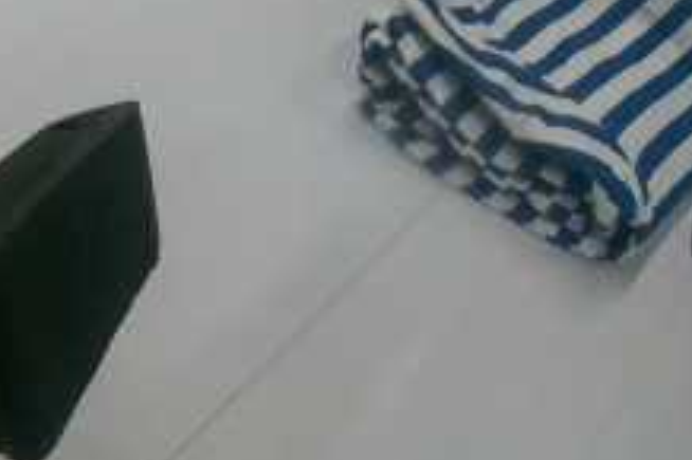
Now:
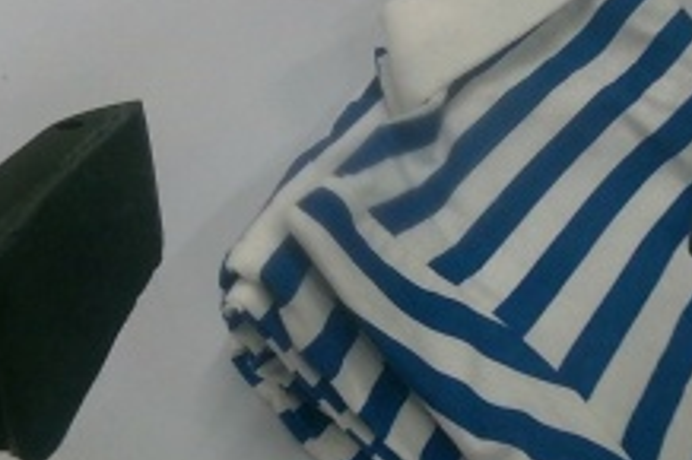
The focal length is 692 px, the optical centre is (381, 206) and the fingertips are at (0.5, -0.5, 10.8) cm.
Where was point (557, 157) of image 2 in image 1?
[565, 3]
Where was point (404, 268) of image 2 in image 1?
[469, 39]
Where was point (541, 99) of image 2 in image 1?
out of view
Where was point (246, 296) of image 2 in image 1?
[379, 35]
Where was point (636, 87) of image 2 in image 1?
out of view
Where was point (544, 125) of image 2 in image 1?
out of view
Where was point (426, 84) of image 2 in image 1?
out of view
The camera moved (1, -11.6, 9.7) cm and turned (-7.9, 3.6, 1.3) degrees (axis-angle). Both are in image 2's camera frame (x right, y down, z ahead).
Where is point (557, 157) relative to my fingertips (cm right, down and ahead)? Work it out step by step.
Same point in image 1: (565, 3)
Lens distortion: small
Corrected for the turn = (565, 3) rotated by (7.9, -3.6, -1.3) degrees = (522, -106)
Shift in y = -106 − 157 = -263 px
Pixels from centre = -106 − 206 = -312 px
Depth = (focal length × move down − pixels from centre × move ahead) / shift = (692 × (-11.6) − (-312) × 9.7) / (-263) = (-8027.2 − (-3026.4)) / (-263) = -5000.8 / (-263) = 19.0 cm
Right of the camera = (x − centre x) × depth / focal length = (557 − 381) × 19.0 / 692 = 4.8 cm
Down from the camera = (y − centre y) × depth / focal length = (157 − 206) × 19.0 / 692 = -1.3 cm
Offset = (right, down, depth) − fingertips = (4.8, -1.3, 19.0) − (0.5, -0.5, 10.8) = (4.3, -0.8, 8.2) cm
Would the fingertips close on that exact spot? no
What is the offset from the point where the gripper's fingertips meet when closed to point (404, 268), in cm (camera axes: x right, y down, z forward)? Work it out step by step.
Same point in image 1: (469, 39)
Lens distortion: small
Corrected for the turn = (469, 39) rotated by (7.9, -3.6, -1.3) degrees = (423, -66)
Shift in y = -66 − 268 = -334 px
Pixels from centre = -66 − 206 = -272 px
Depth = (focal length × move down − pixels from centre × move ahead) / shift = (692 × (-11.6) − (-272) × 9.7) / (-334) = (-8027.2 − (-2638.4)) / (-334) = -5388.8 / (-334) = 16.1 cm
Right of the camera = (x − centre x) × depth / focal length = (404 − 381) × 16.1 / 692 = 0.5 cm
Down from the camera = (y − centre y) × depth / focal length = (268 − 206) × 16.1 / 692 = 1.4 cm
Offset = (right, down, depth) − fingertips = (0.5, 1.4, 16.1) − (0.5, -0.5, 10.8) = (0.0, 1.9, 5.3) cm
Would the fingertips close on that exact spot? no
